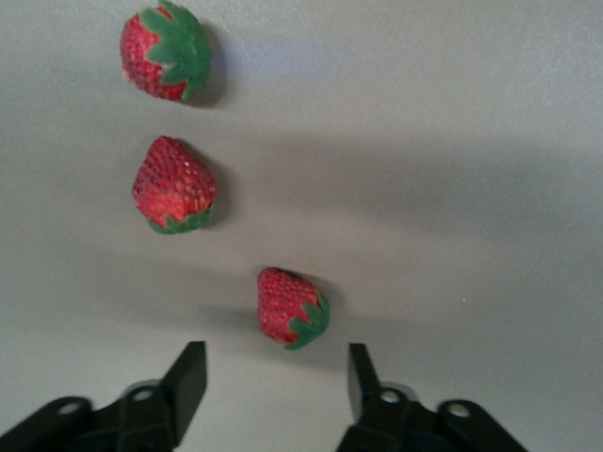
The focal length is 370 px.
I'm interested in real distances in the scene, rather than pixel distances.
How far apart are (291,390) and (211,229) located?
0.338 ft

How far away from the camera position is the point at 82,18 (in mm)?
142

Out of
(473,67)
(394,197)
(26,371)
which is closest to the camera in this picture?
(473,67)

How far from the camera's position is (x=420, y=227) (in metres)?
0.16

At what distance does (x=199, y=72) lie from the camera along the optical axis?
131mm

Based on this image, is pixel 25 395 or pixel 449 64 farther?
pixel 25 395

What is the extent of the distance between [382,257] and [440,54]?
8.7cm

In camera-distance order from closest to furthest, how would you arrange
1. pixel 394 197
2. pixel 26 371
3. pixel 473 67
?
pixel 473 67
pixel 394 197
pixel 26 371

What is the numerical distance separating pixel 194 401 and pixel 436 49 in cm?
16.2

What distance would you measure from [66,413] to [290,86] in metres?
0.13

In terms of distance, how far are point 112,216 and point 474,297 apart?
0.18 m

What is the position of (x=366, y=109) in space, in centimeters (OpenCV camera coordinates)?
(2.5, -4.7, 14.6)

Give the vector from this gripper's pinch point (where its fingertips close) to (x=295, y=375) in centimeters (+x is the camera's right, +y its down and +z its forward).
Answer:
(0.6, 2.2, 3.6)

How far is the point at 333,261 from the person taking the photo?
17.2 cm

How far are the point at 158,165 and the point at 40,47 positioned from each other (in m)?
0.07

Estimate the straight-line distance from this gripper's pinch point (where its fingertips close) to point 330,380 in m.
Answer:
0.05

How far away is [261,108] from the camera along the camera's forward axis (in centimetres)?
14.9

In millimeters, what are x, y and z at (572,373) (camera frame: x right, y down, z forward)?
(138, 75, 185)

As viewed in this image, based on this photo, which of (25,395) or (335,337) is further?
(25,395)

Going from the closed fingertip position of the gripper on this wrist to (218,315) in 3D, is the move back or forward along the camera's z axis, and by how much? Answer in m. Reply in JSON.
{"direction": "forward", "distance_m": 0.025}

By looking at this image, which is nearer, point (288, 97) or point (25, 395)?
point (288, 97)

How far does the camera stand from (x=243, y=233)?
17.1 centimetres

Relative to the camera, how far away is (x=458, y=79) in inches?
5.47

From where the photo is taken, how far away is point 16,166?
0.17 metres

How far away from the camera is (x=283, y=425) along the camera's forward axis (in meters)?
0.21

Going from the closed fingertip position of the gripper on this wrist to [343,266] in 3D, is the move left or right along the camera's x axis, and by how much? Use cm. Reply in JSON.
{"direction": "right", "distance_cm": 3.0}

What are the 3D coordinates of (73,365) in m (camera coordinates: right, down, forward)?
(-0.134, 0.080, 0.210)
